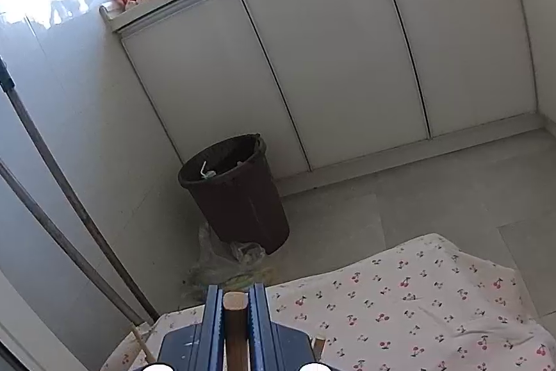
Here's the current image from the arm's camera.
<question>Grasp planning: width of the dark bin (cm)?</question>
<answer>21.6</answer>
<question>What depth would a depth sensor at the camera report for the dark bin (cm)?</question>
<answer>104.2</answer>
